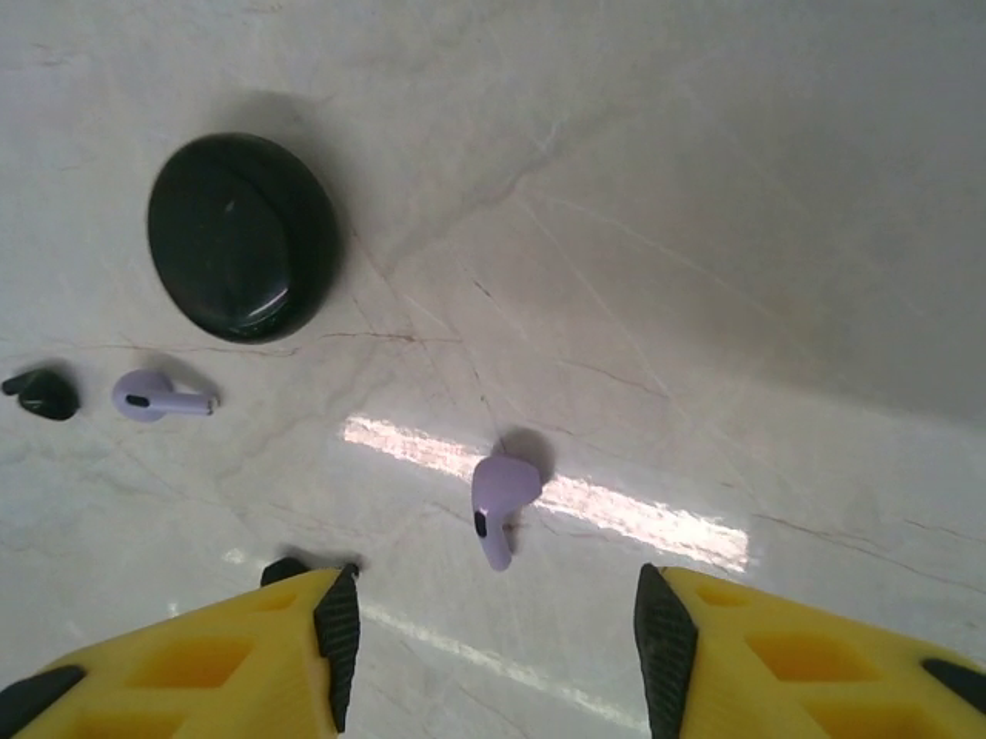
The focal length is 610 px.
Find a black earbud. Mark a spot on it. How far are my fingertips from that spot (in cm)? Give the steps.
Where the fingertips would meet: pixel (495, 599), depth ~ 9.3 cm
Black earbud: pixel (42, 391), depth ~ 19.5 cm
Ahead = object depth - fingertip depth = 19.5 - 9.3 = 10.2 cm
Right of the fingertips ~ -14.6 cm
Down from the fingertips ~ -2.8 cm
Total distance = sqrt(ahead**2 + right**2 + down**2) = sqrt(10.2**2 + (-14.6)**2 + (-2.8)**2) = 18.0 cm
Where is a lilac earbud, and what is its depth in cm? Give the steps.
Pixel: (504, 481)
Edge pixels: (481, 541), (517, 459)
Apparent size = sqrt((517 - 481)**2 + (541 - 459)**2) = 90 px
Real size ~ 2.1 cm
Distance from the camera = focal length * real size / apparent size = 610 * 2.1 / 90 = 14.2 cm
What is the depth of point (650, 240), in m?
0.122
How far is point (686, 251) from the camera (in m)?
0.120
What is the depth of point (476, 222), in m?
0.134
